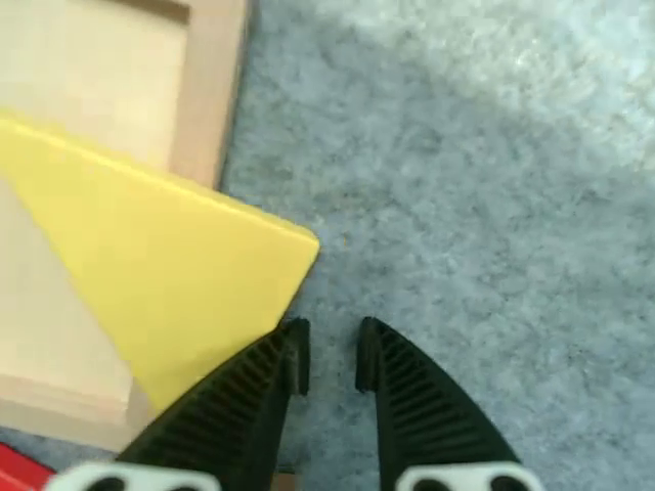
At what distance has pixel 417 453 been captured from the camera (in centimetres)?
8.0

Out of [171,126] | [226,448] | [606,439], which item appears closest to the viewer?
[226,448]

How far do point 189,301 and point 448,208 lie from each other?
6.4 cm

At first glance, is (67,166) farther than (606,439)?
No

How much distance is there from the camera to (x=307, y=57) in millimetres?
99

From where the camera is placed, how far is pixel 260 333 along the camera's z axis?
11.1cm

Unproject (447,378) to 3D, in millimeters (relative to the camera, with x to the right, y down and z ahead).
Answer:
(23, 28, 98)

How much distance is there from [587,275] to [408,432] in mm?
64

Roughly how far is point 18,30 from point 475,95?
9.7 cm

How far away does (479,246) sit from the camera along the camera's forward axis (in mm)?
113

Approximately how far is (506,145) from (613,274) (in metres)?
0.044

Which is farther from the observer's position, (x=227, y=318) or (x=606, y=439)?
(x=606, y=439)

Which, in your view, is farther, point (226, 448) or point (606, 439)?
point (606, 439)

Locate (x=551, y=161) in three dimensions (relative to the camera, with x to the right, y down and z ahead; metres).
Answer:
(0.049, -0.020, 0.107)

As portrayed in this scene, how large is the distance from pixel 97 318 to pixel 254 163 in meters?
0.053

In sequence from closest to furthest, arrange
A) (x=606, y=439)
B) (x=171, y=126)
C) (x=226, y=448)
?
(x=226, y=448) → (x=171, y=126) → (x=606, y=439)

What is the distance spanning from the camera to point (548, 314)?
0.393 feet

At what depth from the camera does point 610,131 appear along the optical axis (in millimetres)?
104

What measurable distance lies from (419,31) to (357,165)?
0.031 meters

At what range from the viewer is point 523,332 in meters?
0.122

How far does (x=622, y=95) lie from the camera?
0.102m

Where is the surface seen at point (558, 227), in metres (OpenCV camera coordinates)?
(0.053, -0.004, 0.112)

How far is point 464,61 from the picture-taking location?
100 mm
